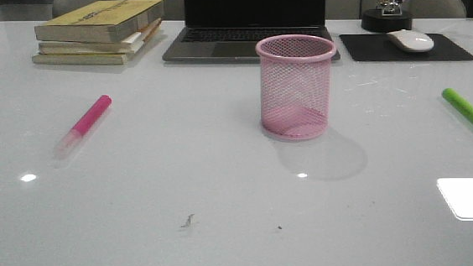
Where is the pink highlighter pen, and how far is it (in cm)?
(87, 122), 48.1 cm
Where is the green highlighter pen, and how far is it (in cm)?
(451, 96), 53.5 cm
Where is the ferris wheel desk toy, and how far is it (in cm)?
(388, 18), 86.8 cm
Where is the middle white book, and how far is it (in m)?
(132, 44), 0.705 m
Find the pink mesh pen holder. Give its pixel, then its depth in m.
(295, 69), 0.427 m
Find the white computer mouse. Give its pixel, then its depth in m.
(411, 40), 0.733 m
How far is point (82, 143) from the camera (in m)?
0.46
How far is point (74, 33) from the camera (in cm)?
68.5
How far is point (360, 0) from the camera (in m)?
1.14
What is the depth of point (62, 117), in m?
0.53
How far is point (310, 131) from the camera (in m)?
0.46
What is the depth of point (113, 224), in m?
0.34
